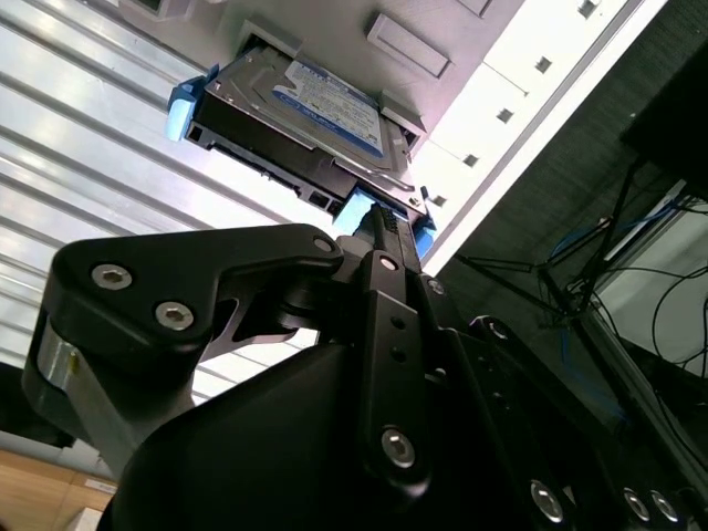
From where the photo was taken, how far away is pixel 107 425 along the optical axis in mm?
68

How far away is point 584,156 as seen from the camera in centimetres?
116.7

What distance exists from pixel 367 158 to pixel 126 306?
142 millimetres

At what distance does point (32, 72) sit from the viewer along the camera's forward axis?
11.71 inches

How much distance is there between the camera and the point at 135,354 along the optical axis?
0.225 ft

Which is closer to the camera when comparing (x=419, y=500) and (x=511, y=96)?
(x=419, y=500)

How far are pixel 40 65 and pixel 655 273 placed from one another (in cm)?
141.6

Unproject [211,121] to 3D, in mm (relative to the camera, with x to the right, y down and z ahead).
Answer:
(-53, -54, 165)

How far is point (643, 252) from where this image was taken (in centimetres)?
118.2

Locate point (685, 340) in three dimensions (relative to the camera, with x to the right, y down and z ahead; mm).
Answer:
(1036, 241, 1347)

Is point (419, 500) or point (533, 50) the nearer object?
point (419, 500)

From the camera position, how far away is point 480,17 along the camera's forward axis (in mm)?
269

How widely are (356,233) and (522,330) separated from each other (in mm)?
1498

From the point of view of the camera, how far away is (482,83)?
0.996 ft

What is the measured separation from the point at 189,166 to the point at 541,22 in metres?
0.267

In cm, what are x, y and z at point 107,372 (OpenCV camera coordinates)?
(-4.0, 1.8, 7.1)

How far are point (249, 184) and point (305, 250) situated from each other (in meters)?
0.254

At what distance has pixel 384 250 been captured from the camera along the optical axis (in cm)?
12.6

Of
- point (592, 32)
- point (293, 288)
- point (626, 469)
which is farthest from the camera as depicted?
point (592, 32)

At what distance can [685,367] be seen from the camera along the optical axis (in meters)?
1.393

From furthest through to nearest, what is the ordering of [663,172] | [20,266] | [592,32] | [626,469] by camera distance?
1. [663,172]
2. [20,266]
3. [592,32]
4. [626,469]

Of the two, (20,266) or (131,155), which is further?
(20,266)

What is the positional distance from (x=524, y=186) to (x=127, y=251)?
1.264 m
